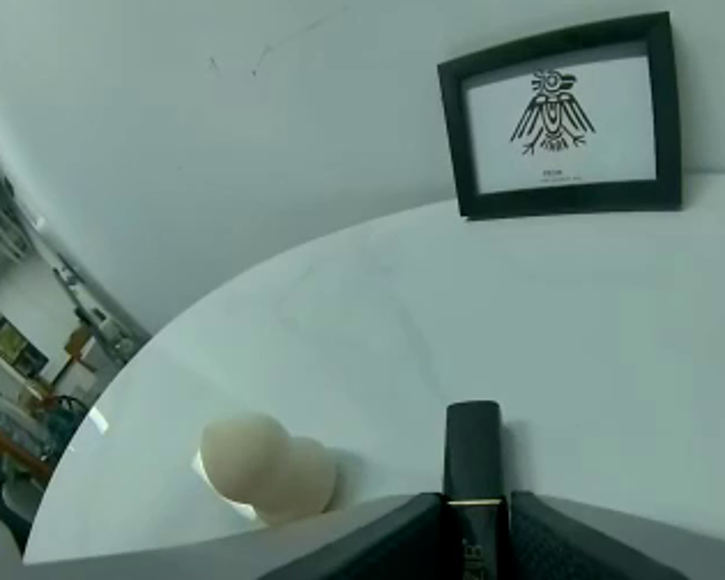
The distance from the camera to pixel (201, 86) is 40.2 centimeters.
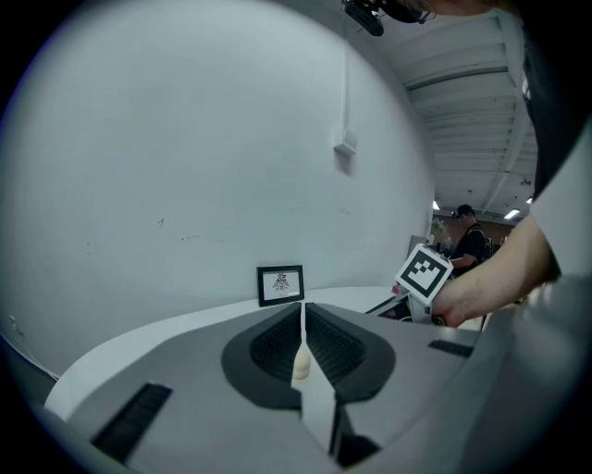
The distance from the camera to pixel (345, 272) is 60.6 centimeters.
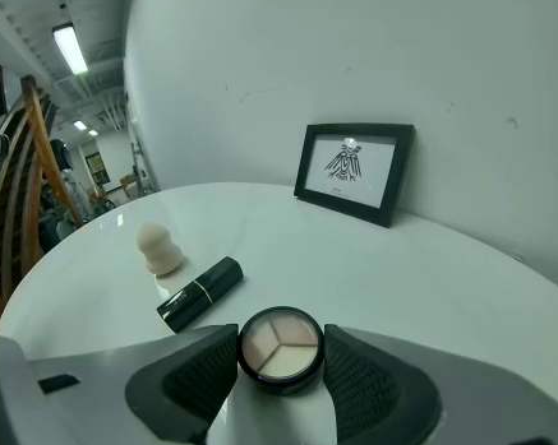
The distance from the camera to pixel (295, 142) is 32.3 centimeters.
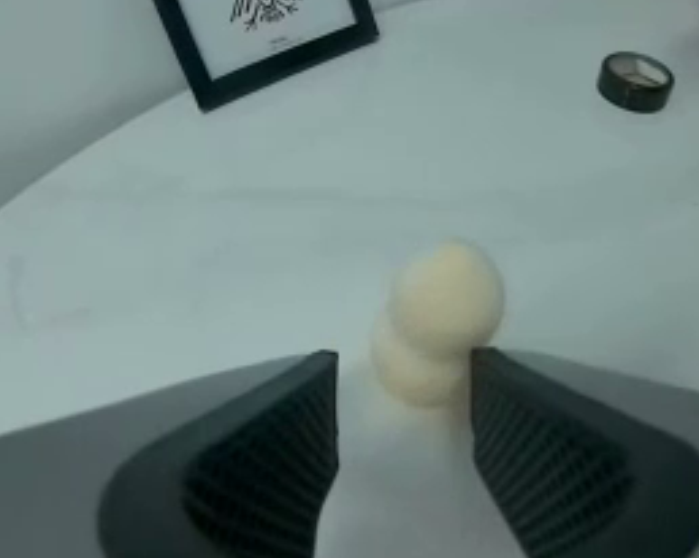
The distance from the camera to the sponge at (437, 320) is 11.0 centimeters.
